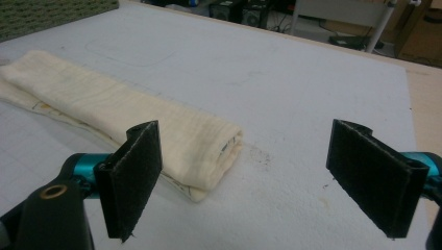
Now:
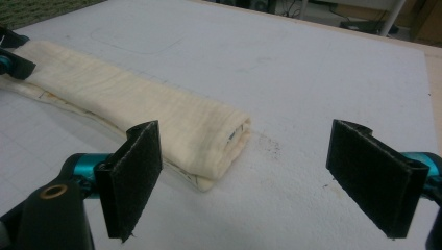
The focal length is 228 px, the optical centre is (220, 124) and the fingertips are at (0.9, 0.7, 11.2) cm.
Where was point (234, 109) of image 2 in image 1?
[226, 122]
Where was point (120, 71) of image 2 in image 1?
[115, 83]
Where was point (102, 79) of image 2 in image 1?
[98, 91]
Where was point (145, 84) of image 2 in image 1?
[140, 96]
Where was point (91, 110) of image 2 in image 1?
[85, 122]
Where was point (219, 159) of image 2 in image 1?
[212, 170]
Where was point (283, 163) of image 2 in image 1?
[273, 174]
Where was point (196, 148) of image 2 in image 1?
[189, 160]
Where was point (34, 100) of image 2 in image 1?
[28, 111]
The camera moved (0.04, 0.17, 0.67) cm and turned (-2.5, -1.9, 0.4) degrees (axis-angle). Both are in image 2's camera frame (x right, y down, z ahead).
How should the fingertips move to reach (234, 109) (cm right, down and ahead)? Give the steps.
Same point in image 1: (226, 122)
Lens distortion: small
With the camera's turn undone = (226, 122) rotated by (2.5, 1.9, -0.4) degrees = (234, 112)
Shift in y = 112 - 109 = 3 px, too small to triangulate
Depth ~ 19.2 cm
Right of the camera = (x - centre x) * depth / focal length = (234 - 220) * 19.2 / 228 = 1.2 cm
Down from the camera = (y - centre y) * depth / focal length = (109 - 124) * 19.2 / 228 = -1.3 cm
From the fingertips = (right, down, depth) - fingertips = (1.2, -1.3, 19.2) - (0.9, 0.7, 11.2) = (0.3, -2.0, 8.0) cm
Between the fingers? no
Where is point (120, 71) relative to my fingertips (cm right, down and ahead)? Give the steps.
Same point in image 1: (115, 83)
Lens distortion: small
With the camera's turn undone = (115, 83) rotated by (2.5, 1.9, -0.4) degrees = (123, 74)
Shift in x = 123 - 120 = 3 px, too small to triangulate
Depth ~ 25.2 cm
Right of the camera ~ -11.2 cm
Down from the camera ~ -5.9 cm
From the fingertips = (right, down, depth) - fingertips = (-11.2, -5.9, 25.2) - (0.9, 0.7, 11.2) = (-12.1, -6.6, 14.0) cm
Between the fingers? no
